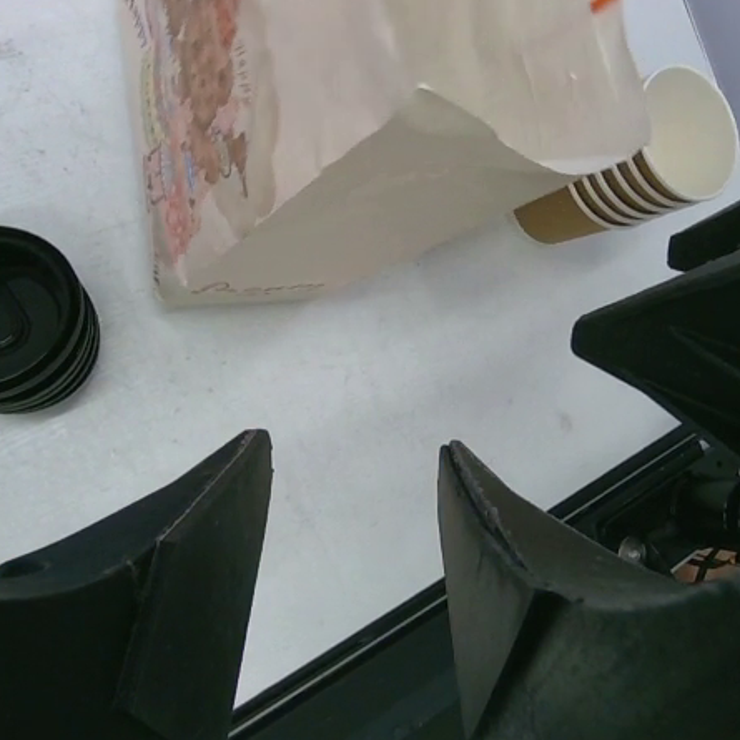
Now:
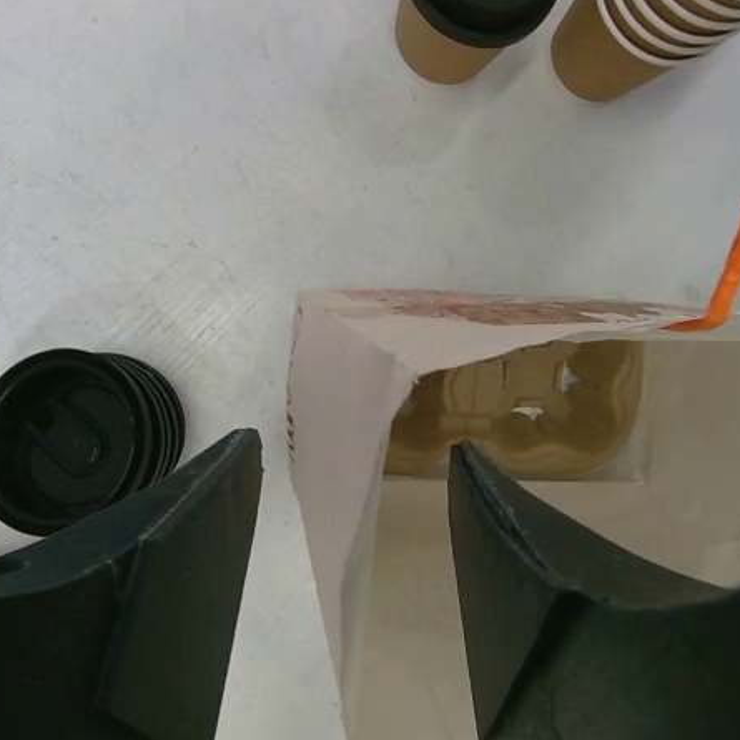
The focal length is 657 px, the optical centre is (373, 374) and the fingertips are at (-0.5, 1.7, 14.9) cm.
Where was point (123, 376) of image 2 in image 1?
[73, 280]
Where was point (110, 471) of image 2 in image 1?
[16, 359]
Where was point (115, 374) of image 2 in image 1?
[67, 274]
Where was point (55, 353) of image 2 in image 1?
[9, 231]
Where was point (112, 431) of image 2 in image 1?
[35, 327]
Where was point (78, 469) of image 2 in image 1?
out of view
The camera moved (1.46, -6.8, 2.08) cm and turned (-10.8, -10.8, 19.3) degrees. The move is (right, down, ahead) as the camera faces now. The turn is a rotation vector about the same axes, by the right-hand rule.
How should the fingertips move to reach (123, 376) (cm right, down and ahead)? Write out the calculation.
Match in image 1: (73, 280)
Lens distortion: small
Without the rotation = (73, 280) rotated by (10.8, 10.8, -19.3) degrees = (171, 244)
Disparity in y = 244 − 376 = -132 px
Pixels from centre = 244 − 374 = -130 px
Depth = (focal length × move down − pixels from centre × move ahead) / disparity = (657 × (-6.8) − (-130) × 2.08) / (-132) = (-4467.6 − (-270.4)) / (-132) = -4197.2 / (-132) = 31.8 cm
Right of the camera = (x − centre x) × depth / focal length = (123 − 373) × 31.8 / 657 = -12.1 cm
Down from the camera = (y − centre y) × depth / focal length = (376 − 374) × 31.8 / 657 = 0.1 cm
Offset = (right, down, depth) − fingertips = (-12.1, 0.1, 31.8) − (-0.5, 1.7, 14.9) = (-11.6, -1.6, 16.9) cm
Is that point where the fingertips would close? no
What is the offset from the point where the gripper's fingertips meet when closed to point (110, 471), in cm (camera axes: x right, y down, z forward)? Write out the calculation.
Match in image 1: (16, 359)
Lens distortion: small
Without the rotation = (16, 359) rotated by (10.8, 10.8, -19.3) degrees = (154, 333)
Disparity in y = 333 − 471 = -138 px
Pixels from centre = 333 − 374 = -41 px
Depth = (focal length × move down − pixels from centre × move ahead) / disparity = (657 × (-6.8) − (-41) × 2.08) / (-138) = (-4467.6 − (-85.28)) / (-138) = -4382.32 / (-138) = 31.8 cm
Right of the camera = (x − centre x) × depth / focal length = (110 − 373) × 31.8 / 657 = -12.7 cm
Down from the camera = (y − centre y) × depth / focal length = (471 − 374) × 31.8 / 657 = 4.7 cm
Offset = (right, down, depth) − fingertips = (-12.7, 4.7, 31.8) − (-0.5, 1.7, 14.9) = (-12.2, 3.0, 16.9) cm
Is that point where the fingertips would close? no
